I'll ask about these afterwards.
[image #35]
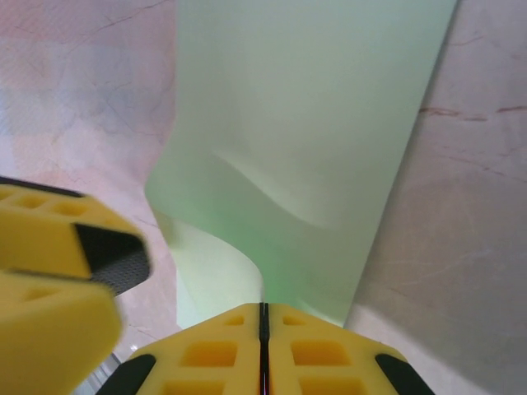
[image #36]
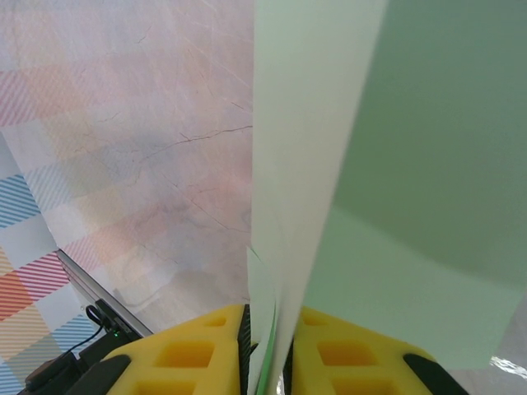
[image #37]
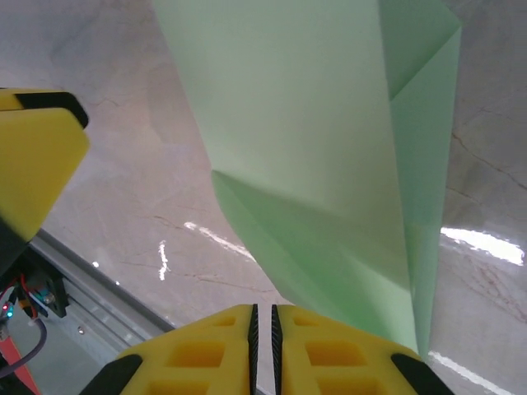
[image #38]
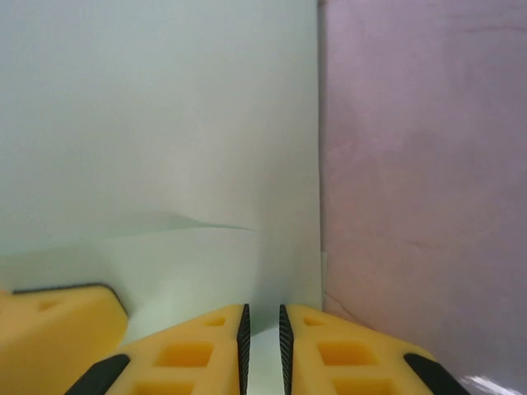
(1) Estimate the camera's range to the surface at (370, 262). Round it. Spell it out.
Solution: seven centimetres
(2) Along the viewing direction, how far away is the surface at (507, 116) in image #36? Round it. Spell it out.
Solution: seven centimetres
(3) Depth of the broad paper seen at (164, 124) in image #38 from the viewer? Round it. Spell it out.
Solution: eight centimetres
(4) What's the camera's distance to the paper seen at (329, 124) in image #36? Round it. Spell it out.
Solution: eleven centimetres
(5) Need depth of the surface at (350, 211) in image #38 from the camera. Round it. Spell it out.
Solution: seven centimetres
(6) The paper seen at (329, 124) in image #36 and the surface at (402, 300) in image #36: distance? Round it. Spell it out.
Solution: seven centimetres
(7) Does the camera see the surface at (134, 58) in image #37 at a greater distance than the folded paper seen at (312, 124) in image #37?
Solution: yep
